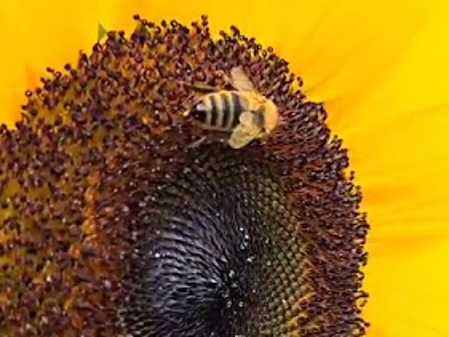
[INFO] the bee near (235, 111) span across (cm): 1.0
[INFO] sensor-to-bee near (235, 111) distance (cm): 23.4
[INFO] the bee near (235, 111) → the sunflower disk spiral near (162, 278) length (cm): 2.6
